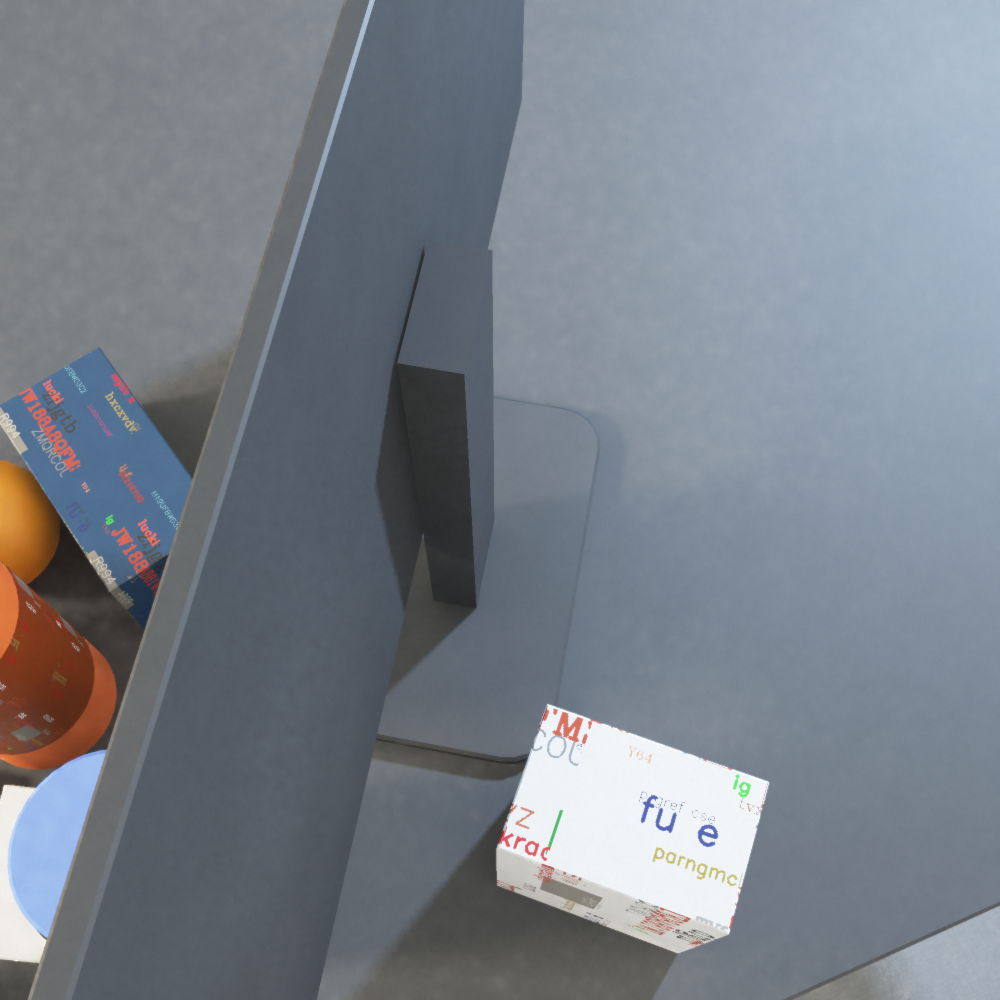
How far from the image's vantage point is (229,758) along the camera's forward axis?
0.996ft

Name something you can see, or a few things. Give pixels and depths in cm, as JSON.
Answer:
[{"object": "box", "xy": [629, 832], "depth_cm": 49.9}]

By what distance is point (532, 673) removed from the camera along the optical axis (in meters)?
0.67

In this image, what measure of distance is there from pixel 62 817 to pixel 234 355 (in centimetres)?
30.7

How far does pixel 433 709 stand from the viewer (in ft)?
2.17

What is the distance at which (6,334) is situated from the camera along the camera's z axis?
2.515ft

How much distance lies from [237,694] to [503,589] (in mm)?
393

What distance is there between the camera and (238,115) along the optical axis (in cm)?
83.8

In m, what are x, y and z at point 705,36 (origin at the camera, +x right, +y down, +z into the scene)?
(0.149, -0.335, 0.867)

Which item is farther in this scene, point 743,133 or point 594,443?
point 743,133

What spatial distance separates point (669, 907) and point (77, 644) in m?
0.33

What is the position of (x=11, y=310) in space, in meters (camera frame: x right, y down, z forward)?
(-0.315, -0.122, 0.774)

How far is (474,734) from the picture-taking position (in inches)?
25.77

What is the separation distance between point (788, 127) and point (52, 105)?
0.52 metres

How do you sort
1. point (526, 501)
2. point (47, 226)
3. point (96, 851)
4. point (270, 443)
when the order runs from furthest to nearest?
point (47, 226) → point (526, 501) → point (270, 443) → point (96, 851)

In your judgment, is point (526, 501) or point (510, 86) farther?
point (526, 501)

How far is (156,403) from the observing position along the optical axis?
74.7 centimetres

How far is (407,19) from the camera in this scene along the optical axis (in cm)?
36.3
